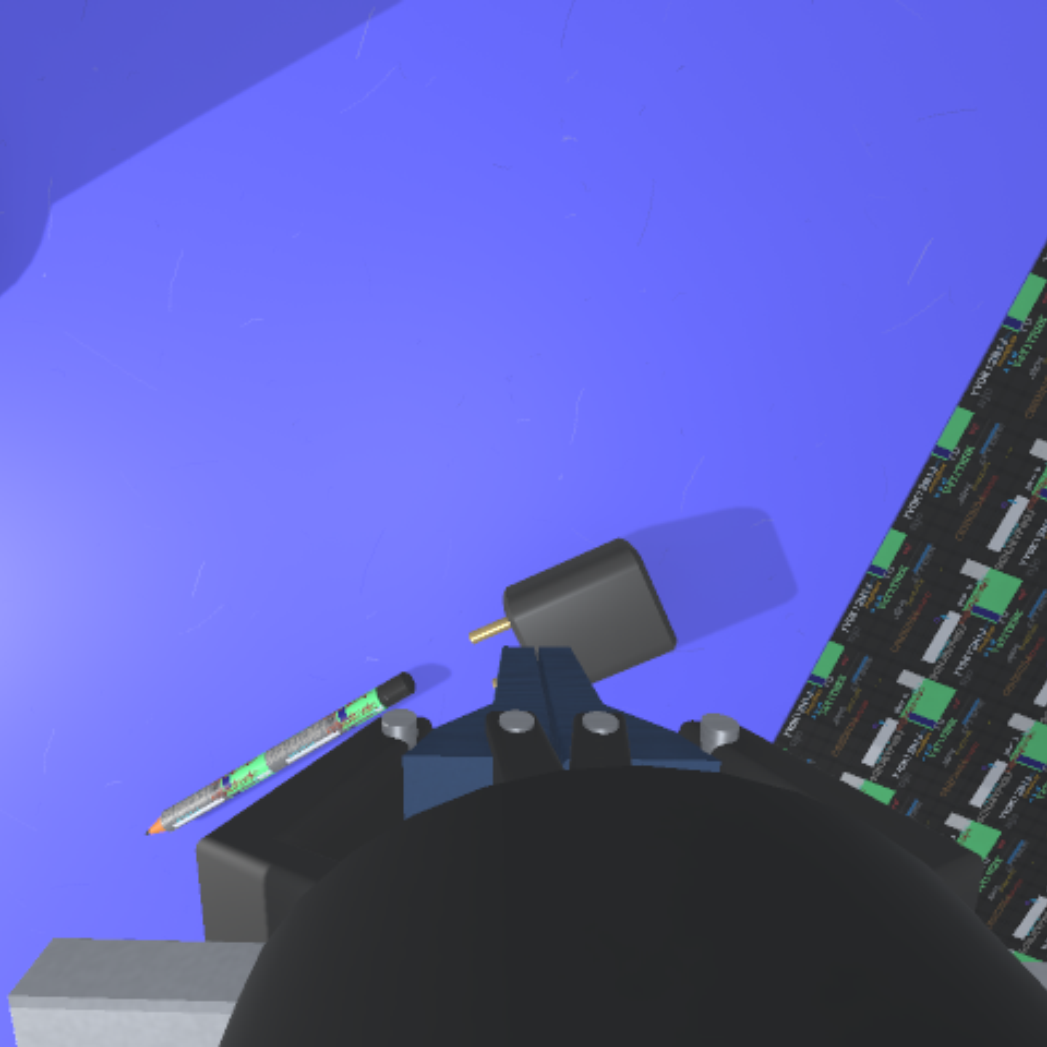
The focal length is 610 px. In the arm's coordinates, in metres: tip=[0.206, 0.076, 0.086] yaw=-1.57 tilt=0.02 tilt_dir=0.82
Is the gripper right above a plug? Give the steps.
Plug: at (590, 611)
Going straight down, the gripper lands at: (513, 544)
Gap right in the image ≈ 0.023 m
Gap up in the image ≈ -0.016 m
Image right, in the arm's axes = (cos(yaw), sin(yaw)) = (cos(-1.57), sin(-1.57)) = (0.001, -1.000)
Image up, in the arm's axes = (-sin(yaw), cos(yaw)) = (1.000, 0.001)
Move = gap right · image right + gap up · image up = 0.023 · (0.001, -1.000) + (-0.016) · (1.000, 0.001) = (-0.016, -0.023) m
Goal = tip + move = (0.206, 0.076) + (-0.016, -0.023) = (0.190, 0.053) m
Length of the move = √((-0.016)² + (-0.023)²) = 0.028 m
Lined up (within 0.02 m)? 0.028 ≥ 0.02, so no
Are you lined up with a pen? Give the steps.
Pen: at (286, 753)
Going straight down, the gripper lands at: (513, 544)
Gap right in the image ≈ -0.083 m
Gap up in the image ≈ -0.079 m
Image right, in the arm's axes = (cos(yaw), sin(yaw)) = (cos(-1.57), sin(-1.57)) = (0.001, -1.000)
Image up, in the arm's axes = (-sin(yaw), cos(yaw)) = (1.000, 0.001)
Move = gap right · image right + gap up · image up = -0.083 · (0.001, -1.000) + (-0.079) · (1.000, 0.001) = (-0.079, 0.083) m
Goal = tip + move = (0.206, 0.076) + (-0.079, 0.083) = (0.127, 0.159) m
Length of the move = √((-0.079)² + 0.083²) = 0.115 m
Lined up (within 0.02 m)? 0.115 ≥ 0.02, so no
